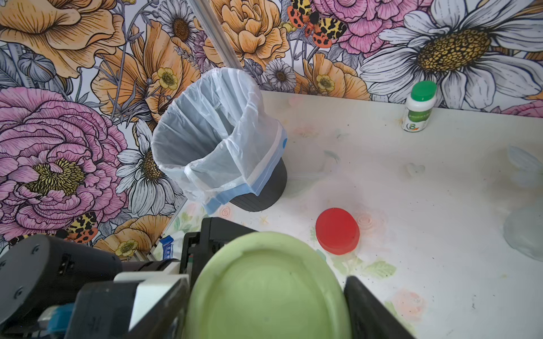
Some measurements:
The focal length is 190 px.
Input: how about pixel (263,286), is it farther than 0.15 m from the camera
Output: No.
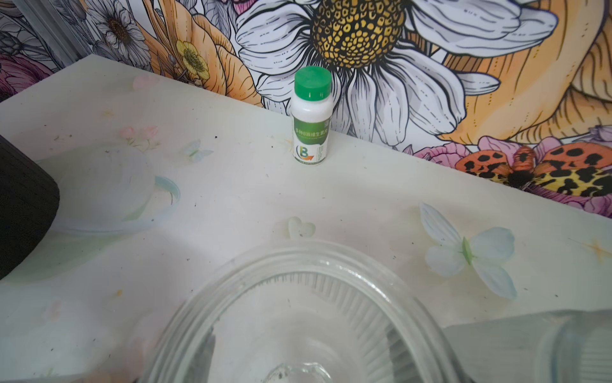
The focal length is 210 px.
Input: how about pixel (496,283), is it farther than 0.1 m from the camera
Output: Yes.
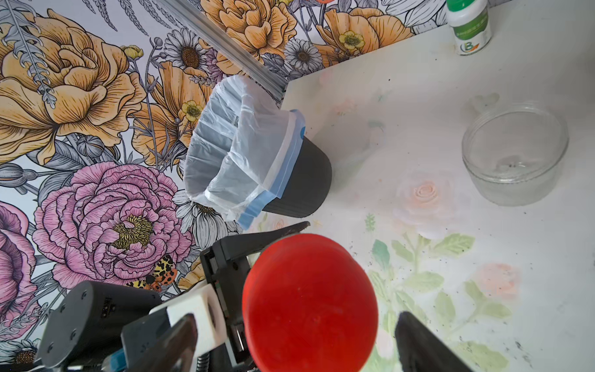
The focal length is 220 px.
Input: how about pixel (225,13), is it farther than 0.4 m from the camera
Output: Yes.
